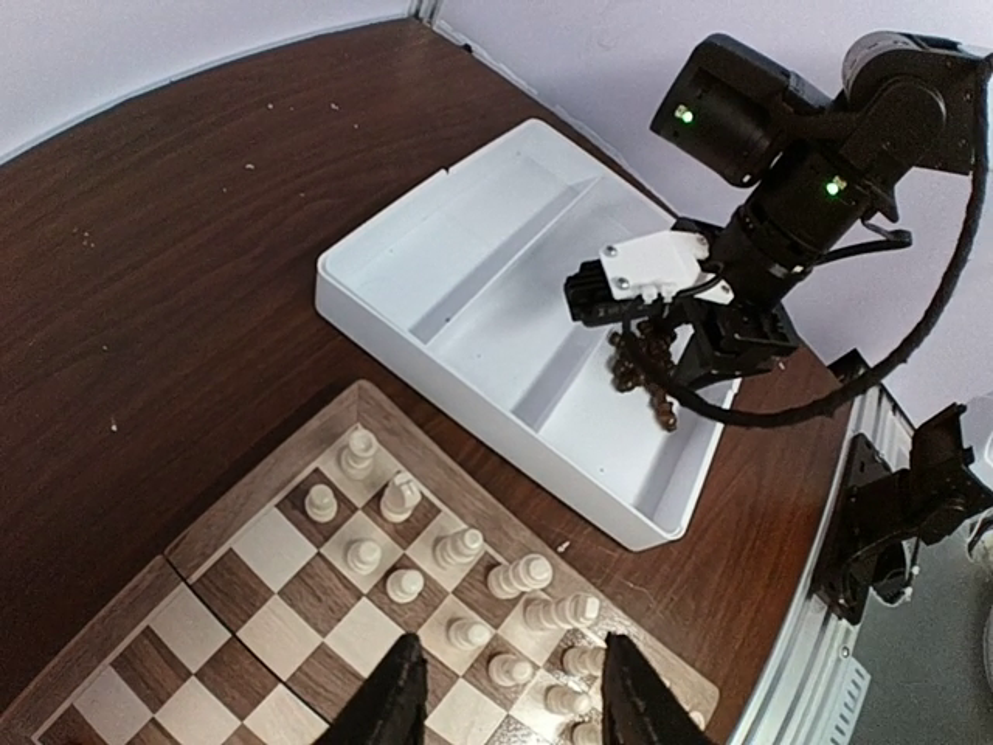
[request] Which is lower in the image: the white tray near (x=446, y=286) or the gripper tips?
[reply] The gripper tips are lower in the image.
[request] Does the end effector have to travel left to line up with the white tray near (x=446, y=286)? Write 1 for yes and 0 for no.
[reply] 1
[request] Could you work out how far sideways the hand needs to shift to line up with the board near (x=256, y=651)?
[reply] 11.7 centimeters left.
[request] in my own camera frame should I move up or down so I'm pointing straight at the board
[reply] In the picture, down.
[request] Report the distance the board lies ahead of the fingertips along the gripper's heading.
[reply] Still 6.6 centimeters.
